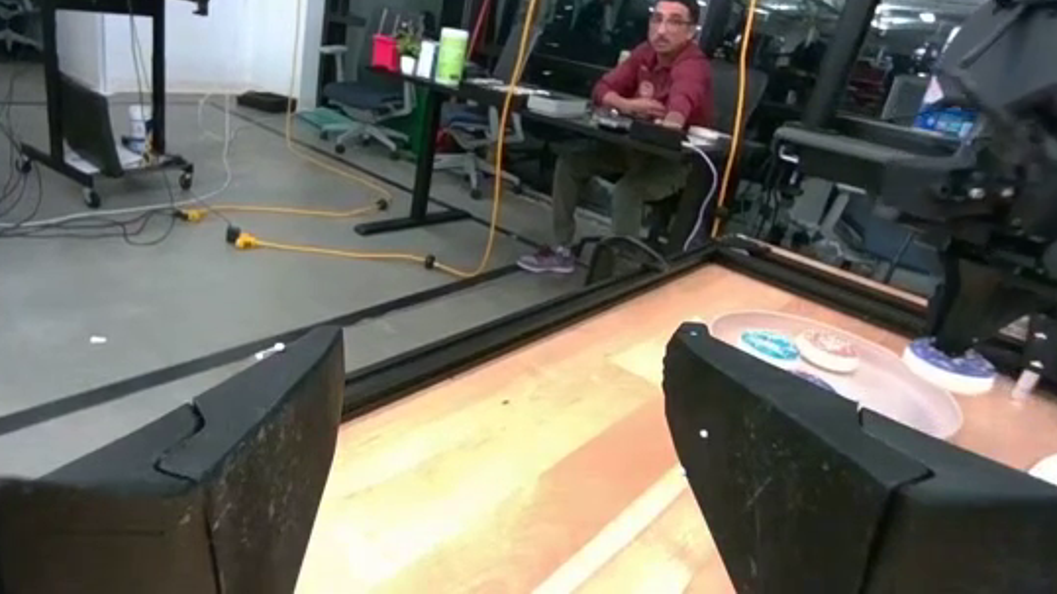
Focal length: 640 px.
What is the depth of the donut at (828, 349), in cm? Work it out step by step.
Real span ≈ 5.5 cm
Opposite edges: (796, 340), (859, 361)
Span in the image = √((859 − 796)² + (361 − 340)²) = 66 px
Depth = focal length × real span ÷ span in the image = 640 × 5.5 ÷ 66 = 53.3 cm
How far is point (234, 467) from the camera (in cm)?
6.4
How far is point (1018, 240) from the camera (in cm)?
39.2
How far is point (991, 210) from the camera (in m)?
0.383
